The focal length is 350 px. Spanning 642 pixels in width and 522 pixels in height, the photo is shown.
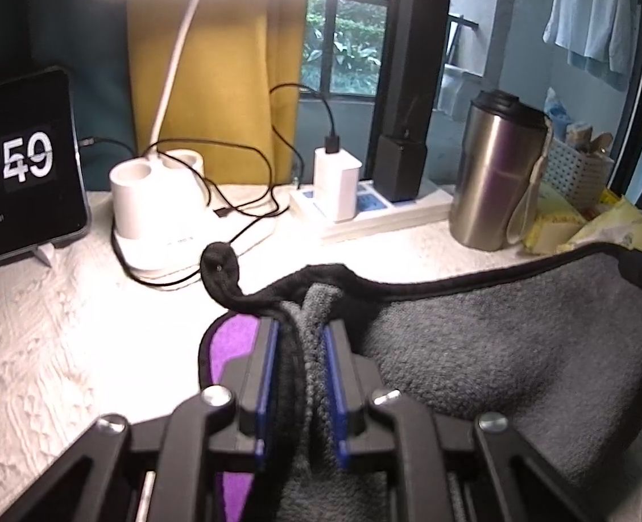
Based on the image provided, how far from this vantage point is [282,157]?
0.368m

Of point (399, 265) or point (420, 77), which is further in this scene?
point (420, 77)

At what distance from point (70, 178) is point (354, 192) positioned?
279mm

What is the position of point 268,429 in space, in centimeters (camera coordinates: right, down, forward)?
(-1.3, 4.3, 8.1)

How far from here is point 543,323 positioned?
0.540 ft

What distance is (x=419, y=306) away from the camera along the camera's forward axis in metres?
0.166

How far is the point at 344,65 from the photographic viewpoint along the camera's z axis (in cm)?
188.1

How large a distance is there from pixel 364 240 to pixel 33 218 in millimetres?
338

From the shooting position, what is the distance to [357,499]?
3.60 inches

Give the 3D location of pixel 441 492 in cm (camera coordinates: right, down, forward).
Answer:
(2.4, 4.4, 5.3)

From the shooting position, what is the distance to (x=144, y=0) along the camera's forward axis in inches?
8.37

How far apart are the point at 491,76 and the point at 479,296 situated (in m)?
2.272

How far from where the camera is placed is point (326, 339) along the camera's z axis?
0.114 m

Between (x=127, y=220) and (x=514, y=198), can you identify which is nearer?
(x=127, y=220)

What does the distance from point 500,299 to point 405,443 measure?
0.448ft

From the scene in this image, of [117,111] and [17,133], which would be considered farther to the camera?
[117,111]

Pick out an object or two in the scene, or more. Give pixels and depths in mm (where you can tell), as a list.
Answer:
- towel (500, 360): 144 mm
- lit desk lamp (164, 212): 290 mm
- purple strip (232, 349)

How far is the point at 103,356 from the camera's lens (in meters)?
0.204
